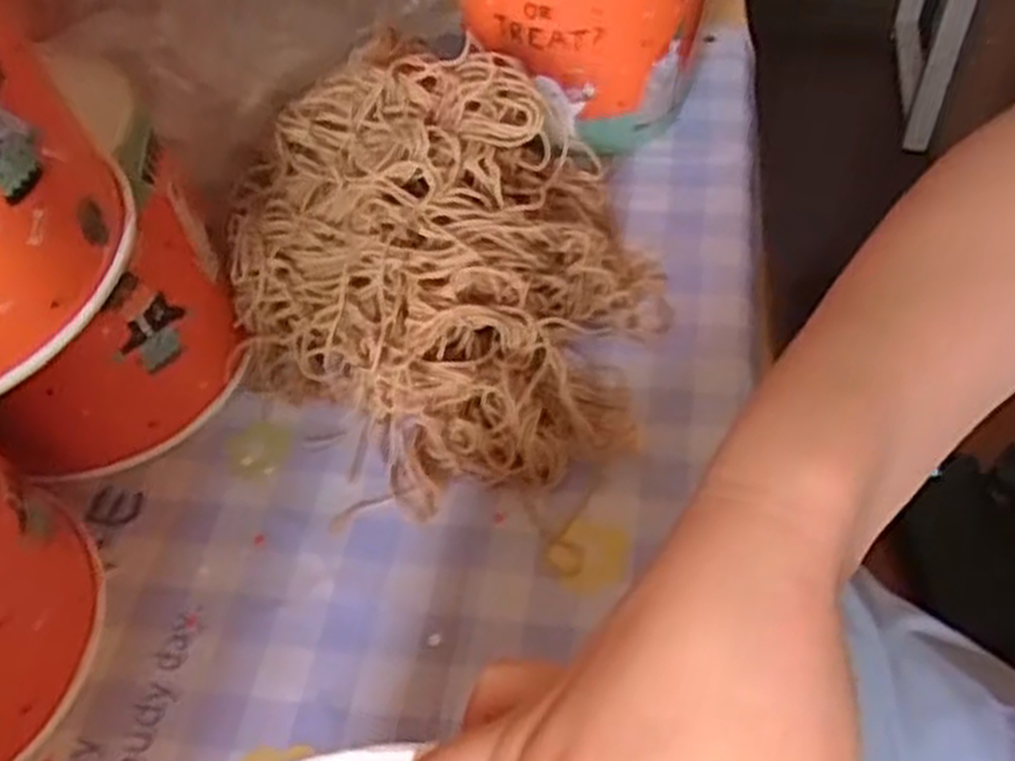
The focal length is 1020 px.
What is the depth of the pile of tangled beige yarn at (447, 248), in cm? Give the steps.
Opposite edges: (425, 47), (425, 517)
True span ≈ 22.3 cm
Span in the image = 517 - 47 = 470 px
Depth = focal length * true span / span in the image = 1020 * 22.3 / 470 = 48.4 cm
